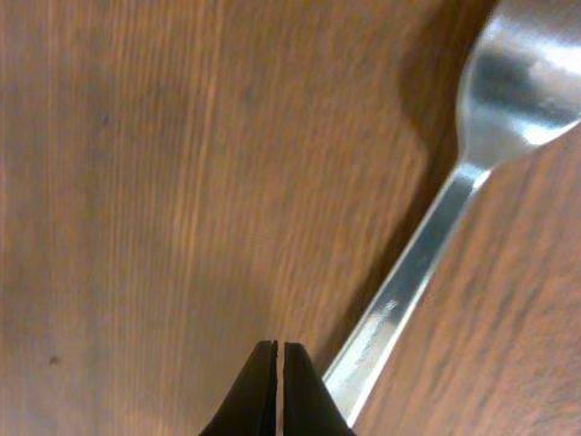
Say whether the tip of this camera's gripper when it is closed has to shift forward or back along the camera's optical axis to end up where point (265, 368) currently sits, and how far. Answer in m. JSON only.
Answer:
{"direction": "back", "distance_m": 0.018}

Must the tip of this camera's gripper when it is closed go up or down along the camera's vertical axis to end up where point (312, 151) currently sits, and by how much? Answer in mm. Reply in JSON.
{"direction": "up", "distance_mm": 54}

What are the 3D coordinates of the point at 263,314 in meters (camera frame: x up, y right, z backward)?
(-0.033, -0.010, -0.136)

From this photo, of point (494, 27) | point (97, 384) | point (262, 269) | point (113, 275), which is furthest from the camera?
point (97, 384)

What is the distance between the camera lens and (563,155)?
9.6cm

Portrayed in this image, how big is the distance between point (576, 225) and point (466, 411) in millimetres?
63

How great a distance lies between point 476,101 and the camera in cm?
9.0

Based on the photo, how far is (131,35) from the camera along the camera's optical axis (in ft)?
0.412

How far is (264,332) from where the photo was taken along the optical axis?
0.451 ft

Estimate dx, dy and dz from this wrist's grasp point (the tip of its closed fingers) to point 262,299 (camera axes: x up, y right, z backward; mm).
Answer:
(7, -6, -39)

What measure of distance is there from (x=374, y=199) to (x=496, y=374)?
62 mm

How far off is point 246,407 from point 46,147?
0.137m

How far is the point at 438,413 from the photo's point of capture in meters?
0.123

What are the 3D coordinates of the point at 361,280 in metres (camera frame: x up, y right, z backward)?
(-0.019, 0.021, -0.121)

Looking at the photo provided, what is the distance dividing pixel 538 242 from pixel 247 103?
0.088 metres

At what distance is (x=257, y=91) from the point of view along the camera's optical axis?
0.117m

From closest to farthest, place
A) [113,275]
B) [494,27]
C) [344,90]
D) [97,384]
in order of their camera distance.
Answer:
[494,27] → [344,90] → [113,275] → [97,384]

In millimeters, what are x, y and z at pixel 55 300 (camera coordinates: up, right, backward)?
(-37, -105, -170)

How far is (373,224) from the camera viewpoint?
0.378 ft

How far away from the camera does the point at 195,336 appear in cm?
14.8

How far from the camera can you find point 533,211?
0.332 ft

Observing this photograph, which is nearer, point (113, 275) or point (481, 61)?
point (481, 61)

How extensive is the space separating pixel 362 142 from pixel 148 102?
0.073 meters

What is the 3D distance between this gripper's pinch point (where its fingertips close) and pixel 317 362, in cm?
4.3

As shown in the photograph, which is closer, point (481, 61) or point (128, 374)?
point (481, 61)

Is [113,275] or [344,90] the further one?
[113,275]
